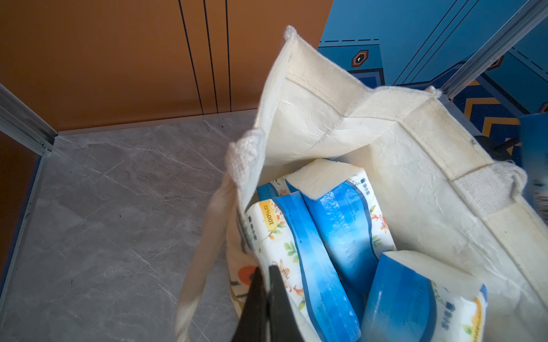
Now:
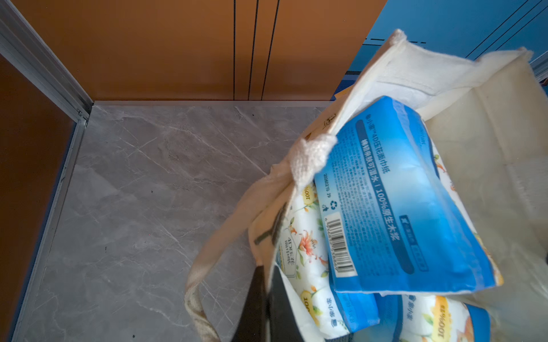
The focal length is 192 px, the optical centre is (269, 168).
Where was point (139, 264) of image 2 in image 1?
[108, 293]
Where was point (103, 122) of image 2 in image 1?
[67, 152]
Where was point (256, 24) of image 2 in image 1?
[209, 39]
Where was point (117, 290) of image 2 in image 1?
[85, 325]
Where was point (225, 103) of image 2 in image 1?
[193, 118]
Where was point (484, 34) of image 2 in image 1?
[434, 24]
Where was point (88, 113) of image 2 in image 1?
[52, 144]
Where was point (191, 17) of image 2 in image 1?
[143, 39]
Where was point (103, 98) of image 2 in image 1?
[67, 128]
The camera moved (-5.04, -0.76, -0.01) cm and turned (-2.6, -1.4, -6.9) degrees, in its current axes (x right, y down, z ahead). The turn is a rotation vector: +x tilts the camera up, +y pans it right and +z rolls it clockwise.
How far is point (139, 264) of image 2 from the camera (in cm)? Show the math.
Match in image 1: (108, 293)
Lens distortion: small, but non-square pixels can throw off triangulation
Depth by eye ≈ 30.6 cm
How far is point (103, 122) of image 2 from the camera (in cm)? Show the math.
Match in image 1: (67, 152)
Lens distortion: small
With the camera's turn undone = (67, 152) rotated by (2.6, 1.4, 6.9) degrees = (79, 120)
Parallax in x = 79 - 103 = -24 px
Pixels from centre = 79 - 269 = -190 px
Depth = (focal length * move right - pixels from centre * move ahead) / parallax = (192 * (-5.04) - (-190) * (-0.01)) / (-24) = (-967.68 - 1.9) / (-24) = -969.58 / (-24) = 40.4 cm
